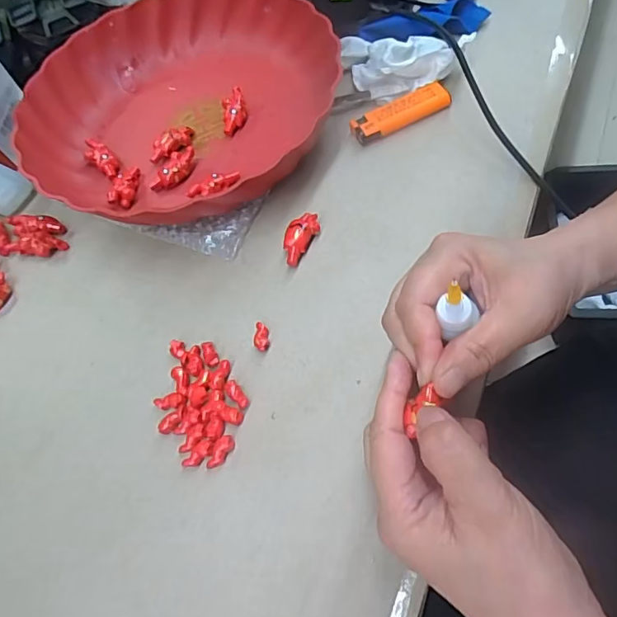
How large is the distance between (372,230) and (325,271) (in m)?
0.045

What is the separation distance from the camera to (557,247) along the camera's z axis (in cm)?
24.4

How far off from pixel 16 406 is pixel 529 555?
11.72 inches

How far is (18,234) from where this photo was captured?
0.390 metres

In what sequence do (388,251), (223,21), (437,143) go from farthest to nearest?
(223,21) → (437,143) → (388,251)

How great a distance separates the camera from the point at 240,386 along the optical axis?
300 millimetres

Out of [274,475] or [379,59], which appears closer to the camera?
[274,475]

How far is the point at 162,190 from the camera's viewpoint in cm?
37.9

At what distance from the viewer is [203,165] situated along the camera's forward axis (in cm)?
38.1

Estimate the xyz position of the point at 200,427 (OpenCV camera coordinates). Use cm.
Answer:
(-5.9, 6.5, 28.8)

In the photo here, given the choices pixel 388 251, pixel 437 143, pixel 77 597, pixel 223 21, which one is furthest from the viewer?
pixel 223 21

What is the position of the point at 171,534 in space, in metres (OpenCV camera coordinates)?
(-0.069, 0.114, 0.271)

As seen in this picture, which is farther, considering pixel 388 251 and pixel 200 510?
pixel 388 251

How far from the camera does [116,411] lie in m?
0.309

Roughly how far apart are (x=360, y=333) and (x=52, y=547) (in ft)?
0.651

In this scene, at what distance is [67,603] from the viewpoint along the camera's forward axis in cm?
26.8

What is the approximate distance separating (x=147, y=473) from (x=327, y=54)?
329 millimetres

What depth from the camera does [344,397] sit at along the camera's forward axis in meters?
0.284

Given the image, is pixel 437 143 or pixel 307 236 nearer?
pixel 307 236

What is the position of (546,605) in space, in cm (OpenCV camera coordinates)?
(8.7, 10.6, 18.1)

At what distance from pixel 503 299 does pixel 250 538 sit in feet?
0.569

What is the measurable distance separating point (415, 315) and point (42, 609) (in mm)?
234

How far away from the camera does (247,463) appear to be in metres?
0.279
